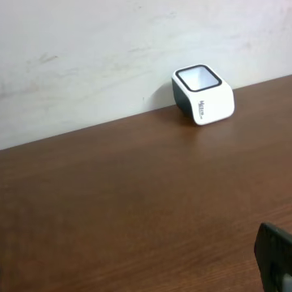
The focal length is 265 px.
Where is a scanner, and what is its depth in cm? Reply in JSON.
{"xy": [204, 94], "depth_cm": 50.5}
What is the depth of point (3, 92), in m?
0.57
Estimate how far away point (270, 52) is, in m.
0.63
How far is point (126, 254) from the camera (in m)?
0.30
